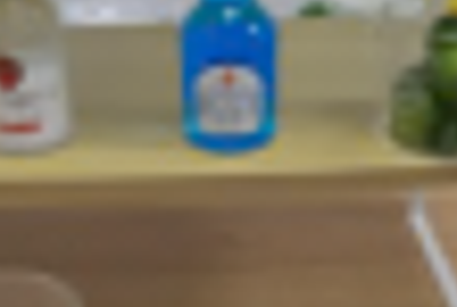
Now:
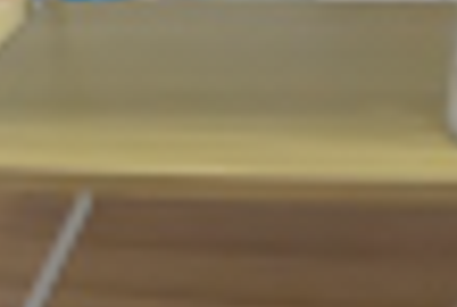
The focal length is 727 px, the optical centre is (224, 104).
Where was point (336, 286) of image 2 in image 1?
hidden
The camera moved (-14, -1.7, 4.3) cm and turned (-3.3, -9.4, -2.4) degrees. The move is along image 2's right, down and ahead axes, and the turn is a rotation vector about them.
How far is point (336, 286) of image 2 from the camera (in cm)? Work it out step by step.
In image 1: hidden, so can't triangulate
Estimated depth ≈ 43.4 cm
